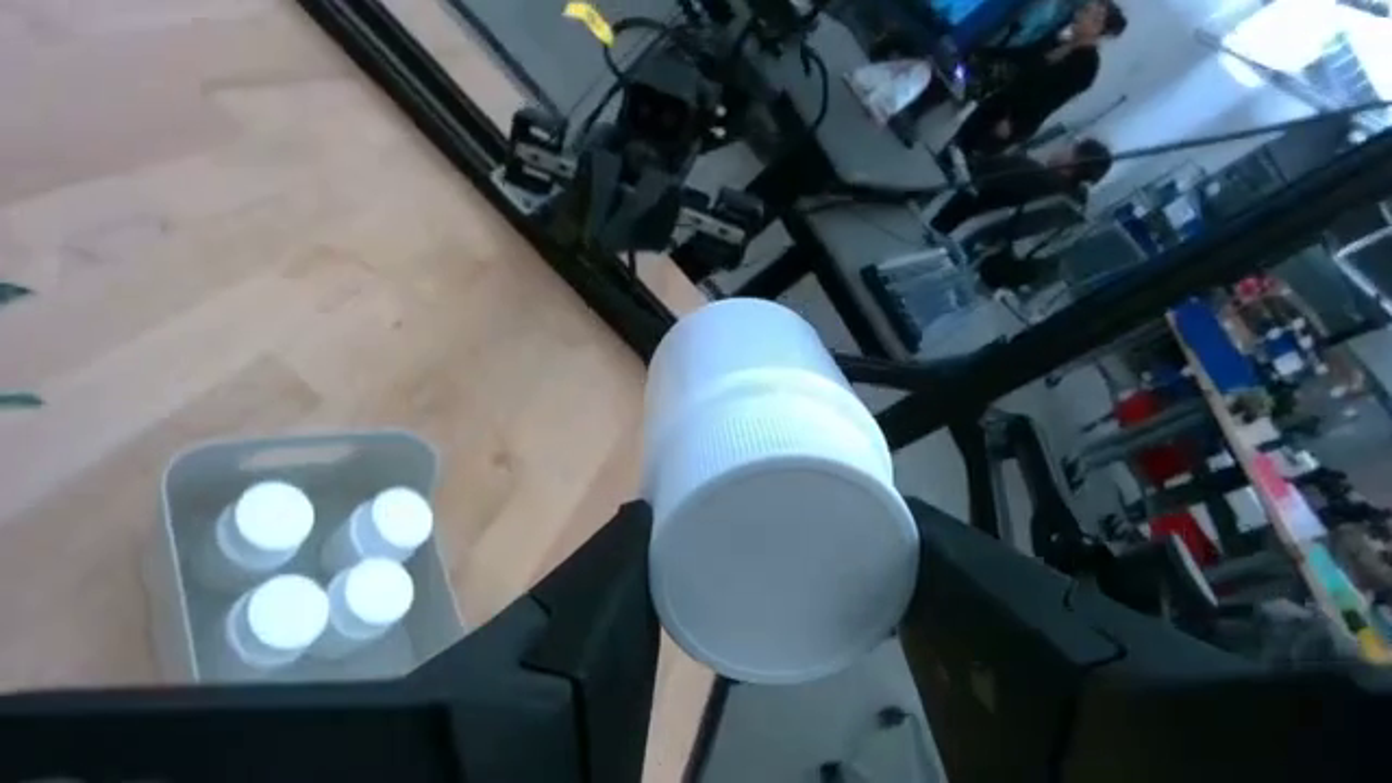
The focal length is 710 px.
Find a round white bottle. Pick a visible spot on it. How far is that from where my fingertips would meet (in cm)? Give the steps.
Where the fingertips would meet: at (767, 522), depth ≈ 11.0 cm
Round white bottle: at (370, 588), depth ≈ 36.8 cm
Ahead = object depth - fingertip depth = 36.8 - 11.0 = 25.8 cm
Right of the fingertips ≈ -18.4 cm
Down from the fingertips ≈ 8.1 cm
Distance = √(ahead² + right² + down²) = √(25.8² + (-18.4)² + 8.1²) = 32.7 cm
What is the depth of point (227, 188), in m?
0.50
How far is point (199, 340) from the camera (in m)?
0.44
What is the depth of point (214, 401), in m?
0.43
